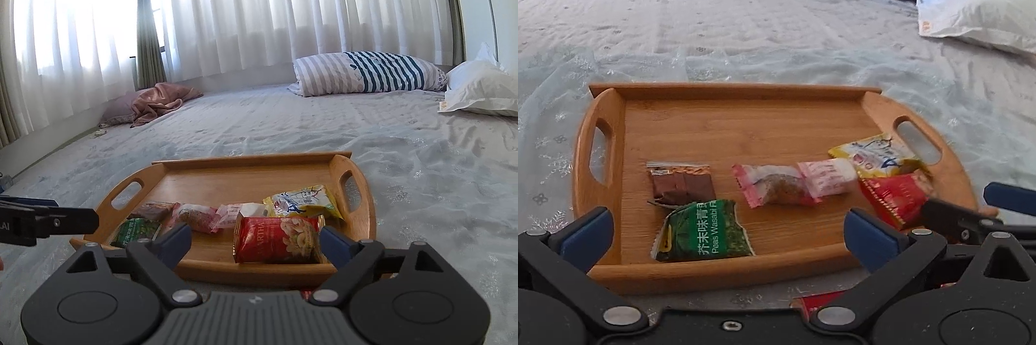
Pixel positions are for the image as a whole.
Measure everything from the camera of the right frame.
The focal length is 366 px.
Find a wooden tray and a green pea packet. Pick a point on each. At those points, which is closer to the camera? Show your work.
Wooden tray: pixel (749, 107), depth ≈ 42.5 cm
Green pea packet: pixel (702, 232), depth ≈ 23.9 cm
Compare the depths: 23.9 < 42.5
Closer to the camera: green pea packet
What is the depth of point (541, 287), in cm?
7.2
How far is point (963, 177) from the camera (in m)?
0.313
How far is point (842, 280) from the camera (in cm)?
23.9
